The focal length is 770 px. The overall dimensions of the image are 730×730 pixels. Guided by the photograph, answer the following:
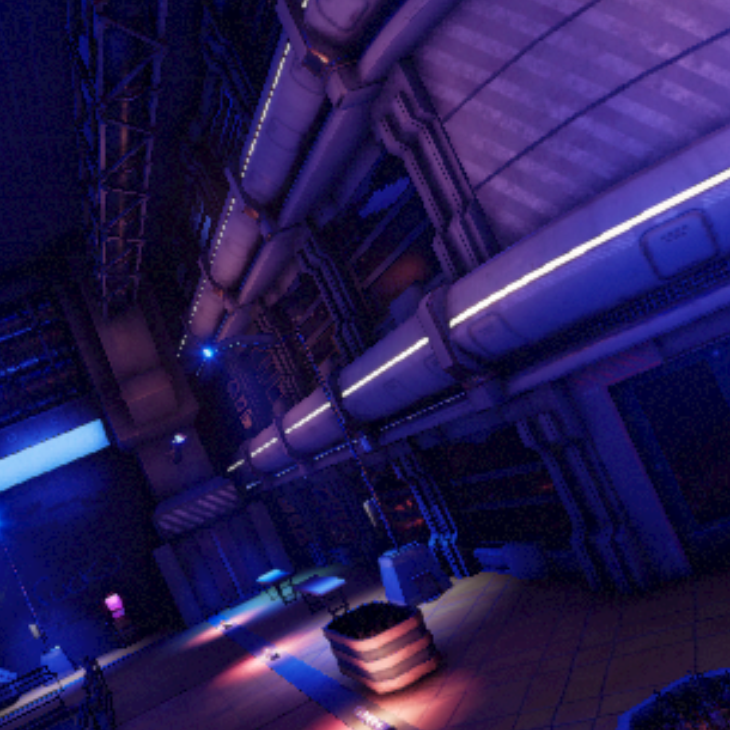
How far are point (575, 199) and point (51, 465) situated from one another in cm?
2261

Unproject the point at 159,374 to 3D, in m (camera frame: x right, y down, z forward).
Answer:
(-6.95, 0.40, 25.06)

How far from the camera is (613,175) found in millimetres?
9478

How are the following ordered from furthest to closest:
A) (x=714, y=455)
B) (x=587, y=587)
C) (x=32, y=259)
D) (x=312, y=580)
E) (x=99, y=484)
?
(x=99, y=484)
(x=32, y=259)
(x=312, y=580)
(x=587, y=587)
(x=714, y=455)

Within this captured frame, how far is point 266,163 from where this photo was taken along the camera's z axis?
14.0 meters

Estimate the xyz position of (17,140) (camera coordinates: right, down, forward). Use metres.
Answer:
(-7.94, -5.04, 17.25)

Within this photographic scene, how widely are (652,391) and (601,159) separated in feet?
9.63

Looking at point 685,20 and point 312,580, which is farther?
point 312,580

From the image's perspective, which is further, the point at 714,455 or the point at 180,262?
the point at 180,262

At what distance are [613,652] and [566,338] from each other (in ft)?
12.0

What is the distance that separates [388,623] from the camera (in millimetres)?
10306

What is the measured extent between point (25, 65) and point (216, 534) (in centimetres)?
1496

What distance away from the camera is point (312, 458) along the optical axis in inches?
769

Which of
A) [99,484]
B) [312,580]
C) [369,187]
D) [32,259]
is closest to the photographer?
[369,187]

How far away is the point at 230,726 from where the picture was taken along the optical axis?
11.5m

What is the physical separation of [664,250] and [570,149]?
75.0 inches

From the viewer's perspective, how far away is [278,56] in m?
12.0

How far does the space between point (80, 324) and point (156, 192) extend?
16.0ft

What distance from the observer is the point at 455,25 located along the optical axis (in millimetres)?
10244

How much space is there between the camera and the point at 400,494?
17411 mm

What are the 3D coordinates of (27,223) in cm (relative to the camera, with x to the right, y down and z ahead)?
(-958, -391, 2121)

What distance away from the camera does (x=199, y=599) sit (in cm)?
2392

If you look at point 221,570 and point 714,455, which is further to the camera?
point 221,570
